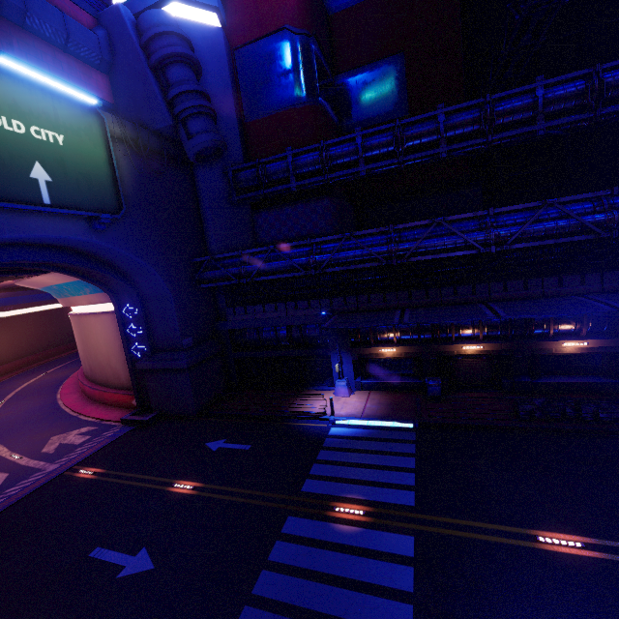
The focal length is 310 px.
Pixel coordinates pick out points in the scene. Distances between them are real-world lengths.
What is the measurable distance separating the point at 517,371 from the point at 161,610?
20.0 meters

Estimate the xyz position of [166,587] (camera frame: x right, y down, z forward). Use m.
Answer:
(-4.47, 8.71, 9.70)

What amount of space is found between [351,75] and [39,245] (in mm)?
28936

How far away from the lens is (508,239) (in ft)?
52.5

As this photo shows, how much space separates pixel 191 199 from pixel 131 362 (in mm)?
12807

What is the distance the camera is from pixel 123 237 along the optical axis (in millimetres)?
17531

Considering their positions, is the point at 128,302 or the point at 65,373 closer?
the point at 128,302

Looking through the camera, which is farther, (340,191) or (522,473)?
(340,191)

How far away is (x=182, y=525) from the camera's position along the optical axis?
39.6 ft

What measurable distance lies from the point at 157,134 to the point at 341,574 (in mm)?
24537

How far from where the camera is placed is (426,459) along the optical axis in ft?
45.6

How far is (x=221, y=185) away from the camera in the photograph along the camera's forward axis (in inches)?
947

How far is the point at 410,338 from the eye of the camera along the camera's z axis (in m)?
20.3

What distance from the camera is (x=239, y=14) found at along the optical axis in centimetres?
2353

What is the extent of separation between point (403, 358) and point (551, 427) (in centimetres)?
830

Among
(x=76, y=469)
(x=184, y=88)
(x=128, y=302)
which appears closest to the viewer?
(x=76, y=469)

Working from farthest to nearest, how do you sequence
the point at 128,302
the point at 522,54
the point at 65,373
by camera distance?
1. the point at 65,373
2. the point at 522,54
3. the point at 128,302

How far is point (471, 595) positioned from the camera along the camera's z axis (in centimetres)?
833

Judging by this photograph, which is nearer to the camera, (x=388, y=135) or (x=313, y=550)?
(x=313, y=550)

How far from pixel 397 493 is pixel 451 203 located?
79.8 feet

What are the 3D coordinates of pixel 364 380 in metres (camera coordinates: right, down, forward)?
(3.79, 4.93, 21.47)

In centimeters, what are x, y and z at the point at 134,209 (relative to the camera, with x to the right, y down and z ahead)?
(-1038, -595, 1841)

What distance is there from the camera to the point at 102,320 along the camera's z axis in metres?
24.4
